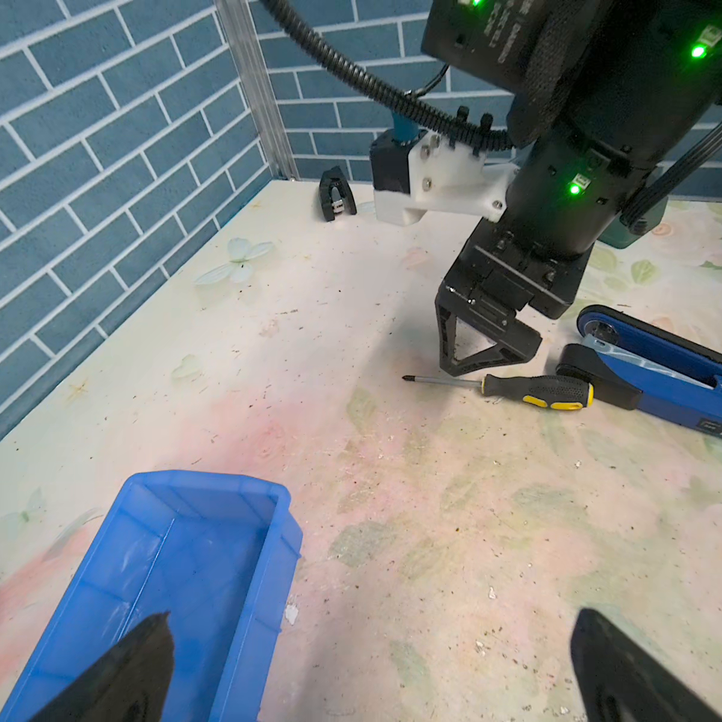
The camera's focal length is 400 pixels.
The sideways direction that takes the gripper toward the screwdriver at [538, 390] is right.
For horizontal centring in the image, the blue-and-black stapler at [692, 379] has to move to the left.
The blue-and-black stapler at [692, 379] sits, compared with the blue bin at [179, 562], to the right in the photo.
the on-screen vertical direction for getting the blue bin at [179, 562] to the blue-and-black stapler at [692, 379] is up
